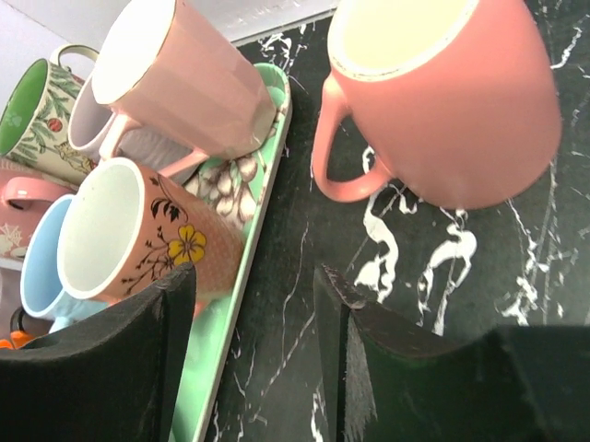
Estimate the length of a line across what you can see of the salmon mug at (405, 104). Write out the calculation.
Physical size ~ 10.0 cm
Edge pixels: (322, 104), (558, 104)
Size in pixels = 558 - 322 = 236 px
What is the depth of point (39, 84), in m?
0.38
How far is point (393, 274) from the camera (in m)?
0.22
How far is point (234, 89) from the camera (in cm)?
26.0
